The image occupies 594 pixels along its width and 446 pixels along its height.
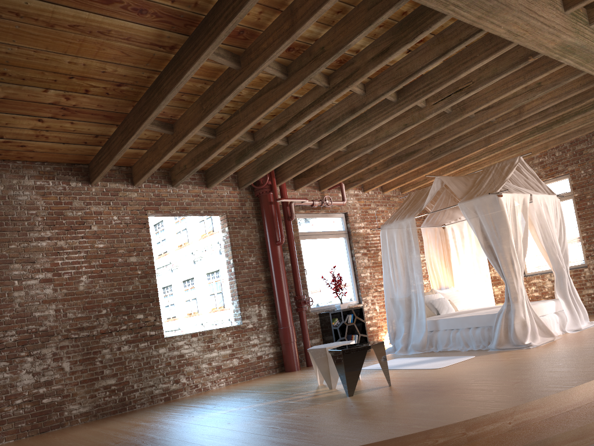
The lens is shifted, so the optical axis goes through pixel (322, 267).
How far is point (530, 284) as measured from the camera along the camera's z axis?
1037 cm

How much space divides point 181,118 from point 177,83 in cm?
127

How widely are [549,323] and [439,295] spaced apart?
79.5 inches

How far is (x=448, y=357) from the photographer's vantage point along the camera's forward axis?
694cm

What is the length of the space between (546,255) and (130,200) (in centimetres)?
645

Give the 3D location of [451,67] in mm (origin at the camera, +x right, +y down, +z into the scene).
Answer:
(1482, -2322, 5939)

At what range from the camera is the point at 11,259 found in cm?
621

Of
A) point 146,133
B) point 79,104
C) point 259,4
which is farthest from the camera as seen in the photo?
point 146,133

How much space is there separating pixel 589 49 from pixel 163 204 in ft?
18.8

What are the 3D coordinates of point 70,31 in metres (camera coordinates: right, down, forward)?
(-2.07, -1.93, 4.19)

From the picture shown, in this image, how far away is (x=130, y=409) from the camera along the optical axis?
682 cm

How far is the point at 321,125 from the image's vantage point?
6828 mm

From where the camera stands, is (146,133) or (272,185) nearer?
(146,133)

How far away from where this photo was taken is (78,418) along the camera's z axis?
21.0ft

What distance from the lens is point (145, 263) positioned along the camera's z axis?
23.9 ft

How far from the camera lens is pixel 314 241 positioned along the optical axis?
9471 millimetres

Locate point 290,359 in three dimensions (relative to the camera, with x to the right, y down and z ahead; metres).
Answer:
(-0.51, 1.48, 8.26)

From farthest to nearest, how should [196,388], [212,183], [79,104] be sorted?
[212,183] > [196,388] > [79,104]

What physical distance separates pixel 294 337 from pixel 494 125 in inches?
183

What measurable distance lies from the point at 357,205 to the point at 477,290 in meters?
2.83

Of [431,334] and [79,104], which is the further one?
[431,334]

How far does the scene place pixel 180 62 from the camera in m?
4.73

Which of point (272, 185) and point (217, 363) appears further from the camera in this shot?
point (272, 185)
